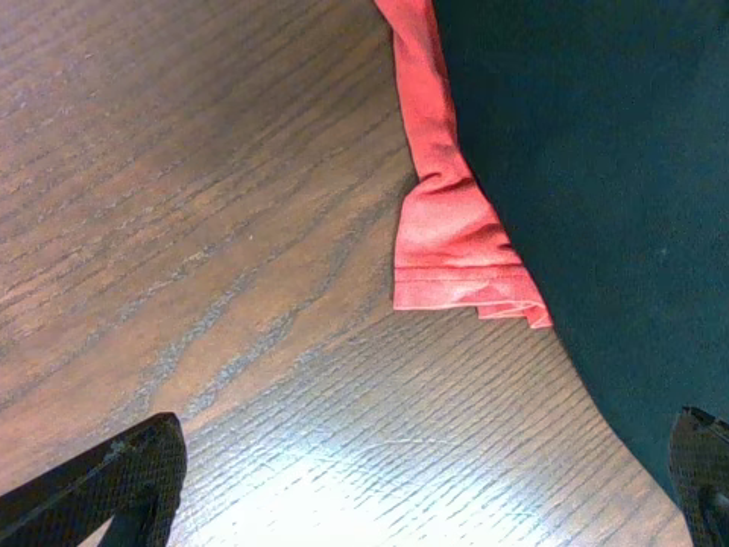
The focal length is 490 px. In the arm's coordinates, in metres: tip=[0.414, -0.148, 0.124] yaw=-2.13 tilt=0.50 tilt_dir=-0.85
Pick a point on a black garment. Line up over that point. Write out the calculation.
Black garment: at (685, 128)
Where the gripper would land: (379, 361)
Gap right in the image ≈ 0.148 m
Gap up in the image ≈ 0.113 m
Image right, in the arm's axes = (cos(yaw), sin(yaw)) = (cos(-2.13), sin(-2.13)) = (-0.531, -0.848)
Image up, in the arm's axes = (-sin(yaw), cos(yaw)) = (0.848, -0.531)
Move = gap right × image right + gap up × image up = 0.148 × (-0.531, -0.848) + 0.113 × (0.848, -0.531) = (0.017, -0.186) m
New position = tip + move = (0.414, -0.148) + (0.017, -0.186) = (0.431, -0.334) m
Distance to move = √(0.017² + (-0.186)²) = 0.187 m
Lined up already (within 0.02 m)? 0.187 ≥ 0.02, so no
